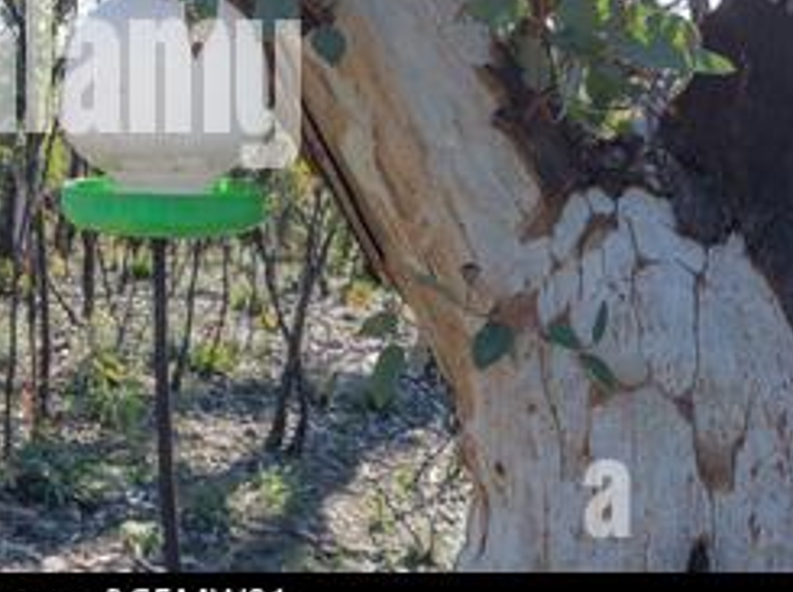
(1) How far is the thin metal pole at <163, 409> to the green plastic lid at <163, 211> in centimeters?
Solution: 33 centimeters
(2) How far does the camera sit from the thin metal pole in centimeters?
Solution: 251 centimeters
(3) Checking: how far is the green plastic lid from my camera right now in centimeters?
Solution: 230 centimeters
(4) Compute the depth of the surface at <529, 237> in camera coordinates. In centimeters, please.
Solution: 208 centimeters
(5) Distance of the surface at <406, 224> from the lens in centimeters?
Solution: 212 centimeters
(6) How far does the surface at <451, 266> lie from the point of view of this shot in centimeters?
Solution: 210 centimeters
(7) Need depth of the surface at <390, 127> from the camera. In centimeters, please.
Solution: 210 centimeters
